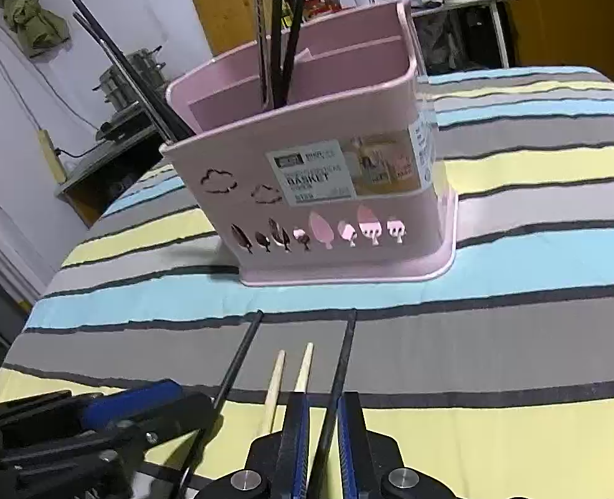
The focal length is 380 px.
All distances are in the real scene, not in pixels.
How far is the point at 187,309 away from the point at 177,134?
0.122 metres

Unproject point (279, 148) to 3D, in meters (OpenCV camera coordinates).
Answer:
(-0.013, -0.049, 0.180)

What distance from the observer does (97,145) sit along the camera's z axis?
1466 millimetres

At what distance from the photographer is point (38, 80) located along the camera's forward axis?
1.261 metres

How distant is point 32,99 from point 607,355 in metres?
1.821

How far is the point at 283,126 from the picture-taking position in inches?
6.70

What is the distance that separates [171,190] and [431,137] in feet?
1.158

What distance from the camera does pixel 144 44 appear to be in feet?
4.653

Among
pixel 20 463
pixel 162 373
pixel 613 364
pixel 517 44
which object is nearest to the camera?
pixel 20 463

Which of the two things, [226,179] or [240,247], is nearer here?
[226,179]

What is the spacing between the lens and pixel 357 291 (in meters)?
0.215

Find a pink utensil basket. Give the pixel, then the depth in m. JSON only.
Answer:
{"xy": [316, 184], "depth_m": 0.190}

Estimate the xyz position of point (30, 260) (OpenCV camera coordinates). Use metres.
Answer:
(-0.971, -0.001, 1.097)

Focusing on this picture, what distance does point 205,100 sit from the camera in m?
0.224

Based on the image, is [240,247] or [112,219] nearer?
[240,247]

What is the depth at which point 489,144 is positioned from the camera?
0.283 meters

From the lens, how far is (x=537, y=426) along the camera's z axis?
0.120 metres

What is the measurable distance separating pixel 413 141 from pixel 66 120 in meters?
1.767
